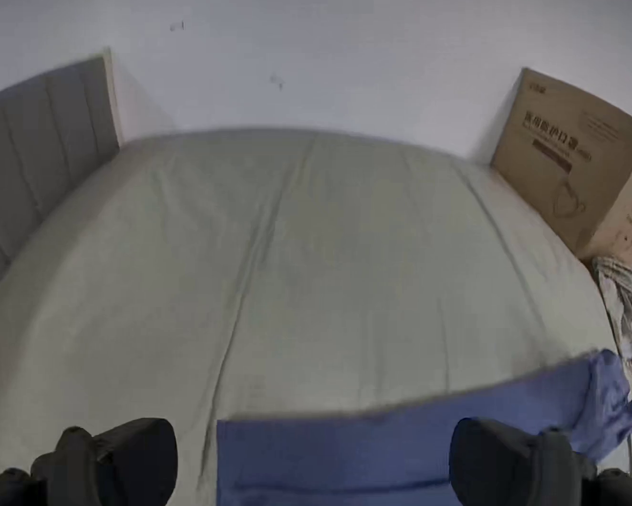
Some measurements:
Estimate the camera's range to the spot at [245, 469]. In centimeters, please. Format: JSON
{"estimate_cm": 17.2}
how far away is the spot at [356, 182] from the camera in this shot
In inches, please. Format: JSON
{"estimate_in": 23.7}
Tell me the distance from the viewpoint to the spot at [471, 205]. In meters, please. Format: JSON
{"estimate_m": 0.633}
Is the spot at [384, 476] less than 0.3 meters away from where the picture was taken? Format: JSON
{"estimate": true}
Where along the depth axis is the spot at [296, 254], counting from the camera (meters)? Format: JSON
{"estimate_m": 0.386}
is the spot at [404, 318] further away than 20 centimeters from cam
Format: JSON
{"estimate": true}
